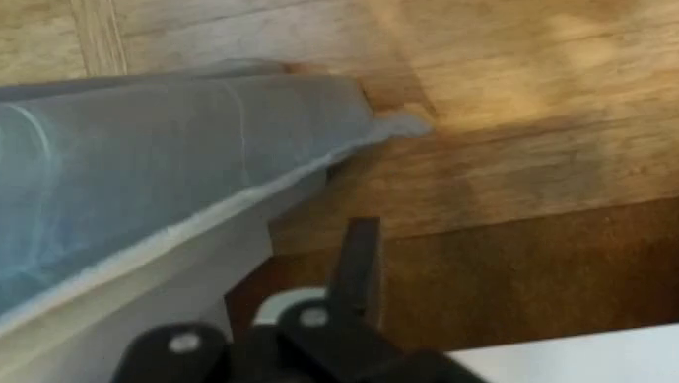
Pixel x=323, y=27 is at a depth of 43.9 in.
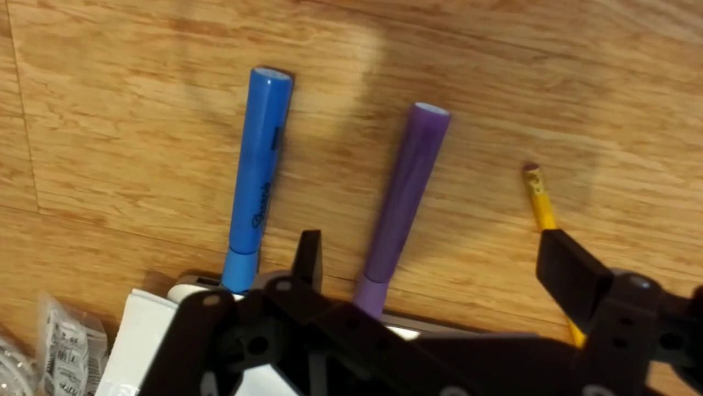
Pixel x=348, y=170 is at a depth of 8.0 in.
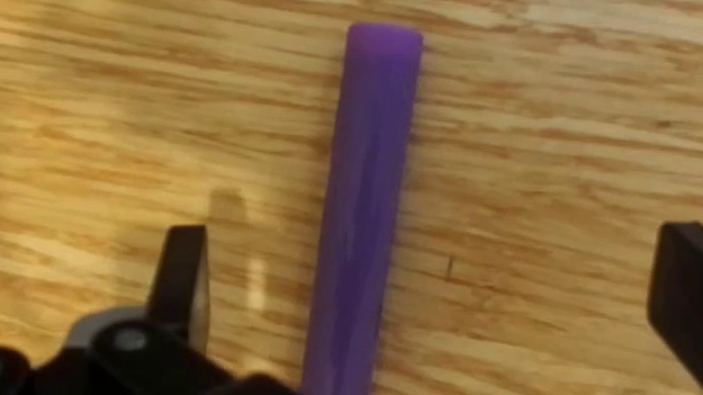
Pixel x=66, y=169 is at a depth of 8.1 in.
